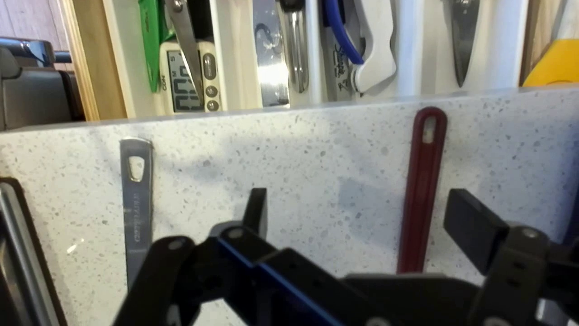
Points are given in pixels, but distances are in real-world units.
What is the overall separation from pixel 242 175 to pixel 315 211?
0.06m

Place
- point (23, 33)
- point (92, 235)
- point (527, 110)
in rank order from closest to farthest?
point (527, 110) → point (92, 235) → point (23, 33)

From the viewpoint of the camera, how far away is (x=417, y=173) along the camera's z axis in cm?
22.2

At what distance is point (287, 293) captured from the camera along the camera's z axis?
0.08 meters

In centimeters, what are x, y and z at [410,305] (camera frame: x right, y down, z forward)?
(3.0, 3.6, 8.5)

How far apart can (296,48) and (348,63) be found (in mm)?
56

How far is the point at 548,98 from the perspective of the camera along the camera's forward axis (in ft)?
0.69

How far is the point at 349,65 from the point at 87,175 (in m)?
0.26

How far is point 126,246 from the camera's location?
24.4 cm

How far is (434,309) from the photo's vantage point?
0.08m

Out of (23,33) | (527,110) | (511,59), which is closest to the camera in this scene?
(527,110)

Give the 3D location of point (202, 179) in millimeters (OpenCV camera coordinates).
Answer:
(-61, 10, 230)

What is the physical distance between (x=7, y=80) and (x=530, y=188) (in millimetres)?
385

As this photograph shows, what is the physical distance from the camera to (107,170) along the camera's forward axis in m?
0.23

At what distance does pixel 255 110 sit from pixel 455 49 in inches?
9.37

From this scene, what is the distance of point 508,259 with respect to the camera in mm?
93

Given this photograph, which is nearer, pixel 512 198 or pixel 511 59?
pixel 512 198

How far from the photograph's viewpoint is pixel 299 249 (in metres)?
0.24

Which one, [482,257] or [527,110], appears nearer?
[482,257]

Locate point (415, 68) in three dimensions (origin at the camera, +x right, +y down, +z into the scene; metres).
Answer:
(0.118, -0.092, 0.317)

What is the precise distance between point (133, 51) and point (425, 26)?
29.5 cm

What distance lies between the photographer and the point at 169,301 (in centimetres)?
8.4

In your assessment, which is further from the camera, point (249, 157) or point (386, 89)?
point (386, 89)
